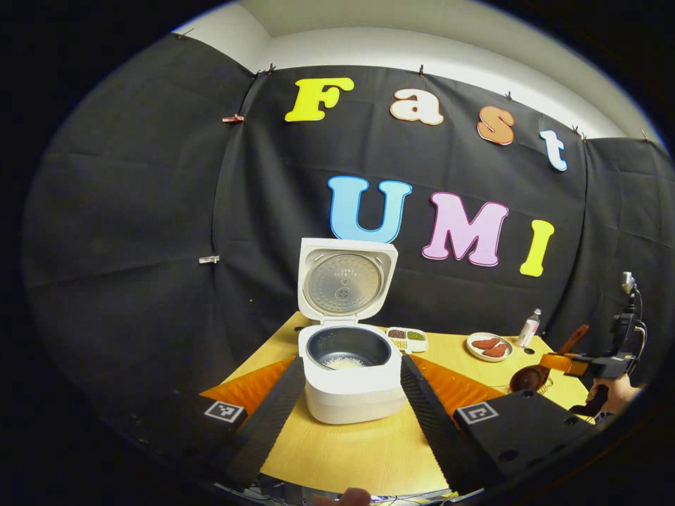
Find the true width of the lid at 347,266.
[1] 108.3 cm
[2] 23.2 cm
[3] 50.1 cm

[2] 23.2 cm

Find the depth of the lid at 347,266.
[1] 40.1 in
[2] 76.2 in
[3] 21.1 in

[3] 21.1 in

